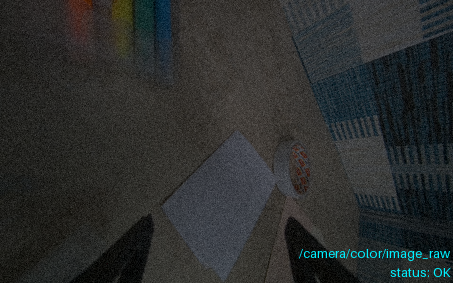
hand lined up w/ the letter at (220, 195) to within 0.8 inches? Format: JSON {"estimate": false}
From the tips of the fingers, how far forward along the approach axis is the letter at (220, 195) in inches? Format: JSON {"estimate_in": 2.5}
